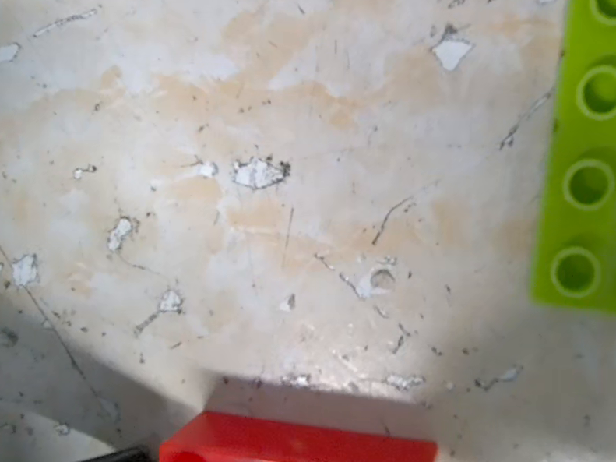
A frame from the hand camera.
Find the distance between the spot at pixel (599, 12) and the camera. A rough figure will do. Relative to the camera, the spot at pixel (599, 12) sits at a depth of 4 inches.
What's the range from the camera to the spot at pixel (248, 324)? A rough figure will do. From the lens, the spot at pixel (248, 324) is about 5 inches away.
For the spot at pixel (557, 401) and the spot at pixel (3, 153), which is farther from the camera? Comparing how far the spot at pixel (557, 401) and the spot at pixel (3, 153) are from the camera, the farther is the spot at pixel (3, 153).
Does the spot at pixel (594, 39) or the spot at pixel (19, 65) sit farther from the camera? Of the spot at pixel (594, 39) and the spot at pixel (19, 65), the more distant from the viewpoint is the spot at pixel (19, 65).
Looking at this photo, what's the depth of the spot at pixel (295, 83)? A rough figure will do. The distance between the camera and the spot at pixel (295, 83) comes out to 5 inches.
